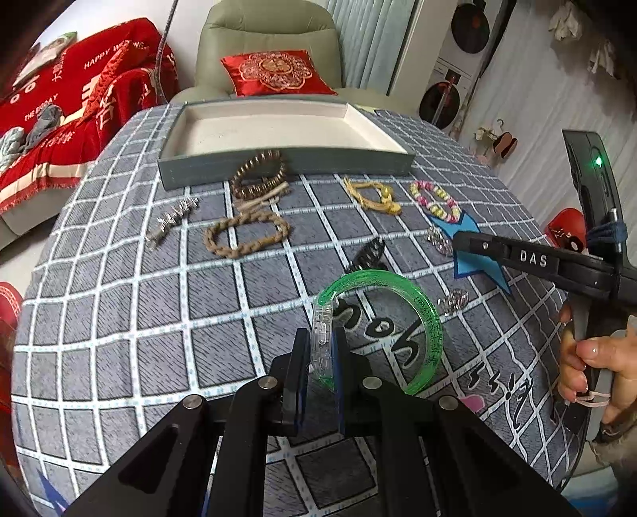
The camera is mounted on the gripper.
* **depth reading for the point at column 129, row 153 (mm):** 229
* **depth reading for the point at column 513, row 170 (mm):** 1557
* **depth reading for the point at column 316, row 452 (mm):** 104
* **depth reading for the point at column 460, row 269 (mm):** 209
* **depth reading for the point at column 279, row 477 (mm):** 92
